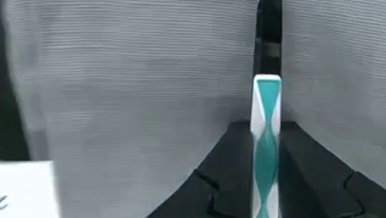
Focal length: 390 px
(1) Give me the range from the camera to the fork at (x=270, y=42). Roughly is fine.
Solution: ~94 mm
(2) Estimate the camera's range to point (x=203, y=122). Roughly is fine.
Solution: ~111 mm
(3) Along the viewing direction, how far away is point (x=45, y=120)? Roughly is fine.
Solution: ~121 mm
